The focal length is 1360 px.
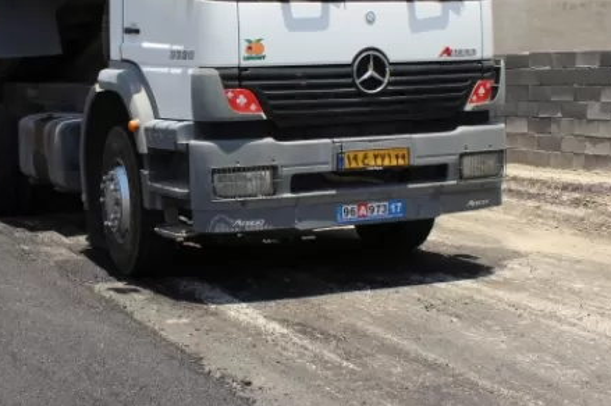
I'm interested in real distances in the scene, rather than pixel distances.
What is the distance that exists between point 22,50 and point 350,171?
3888 mm

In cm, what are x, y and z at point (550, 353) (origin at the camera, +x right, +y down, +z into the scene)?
(121, 75, 694)

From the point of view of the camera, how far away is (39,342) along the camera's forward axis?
23.0 feet

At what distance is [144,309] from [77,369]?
4.90 ft

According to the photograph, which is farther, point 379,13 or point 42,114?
point 42,114

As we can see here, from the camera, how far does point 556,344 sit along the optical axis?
281 inches

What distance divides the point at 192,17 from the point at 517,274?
9.13 ft

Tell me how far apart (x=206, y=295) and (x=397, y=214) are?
1.31 m

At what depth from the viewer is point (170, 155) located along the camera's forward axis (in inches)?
328

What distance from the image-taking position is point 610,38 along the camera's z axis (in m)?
18.3

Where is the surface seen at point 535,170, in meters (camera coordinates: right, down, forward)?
(2.31, -0.33, 14.10)

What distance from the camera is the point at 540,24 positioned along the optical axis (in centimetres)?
1865

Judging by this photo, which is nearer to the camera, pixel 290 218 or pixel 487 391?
pixel 487 391

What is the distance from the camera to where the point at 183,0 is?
319 inches

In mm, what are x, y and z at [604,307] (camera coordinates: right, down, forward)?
(1705, 602, 8037)

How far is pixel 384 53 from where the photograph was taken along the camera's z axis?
835 cm

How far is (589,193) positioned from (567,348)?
571 centimetres

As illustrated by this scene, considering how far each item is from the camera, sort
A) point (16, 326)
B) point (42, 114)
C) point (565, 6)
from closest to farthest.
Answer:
point (16, 326) < point (42, 114) < point (565, 6)

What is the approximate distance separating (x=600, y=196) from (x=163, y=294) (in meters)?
5.31

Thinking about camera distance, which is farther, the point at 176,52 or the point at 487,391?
the point at 176,52

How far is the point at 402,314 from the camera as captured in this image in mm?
7811

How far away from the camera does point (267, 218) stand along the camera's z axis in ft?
27.0

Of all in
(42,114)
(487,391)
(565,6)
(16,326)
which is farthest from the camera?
(565,6)
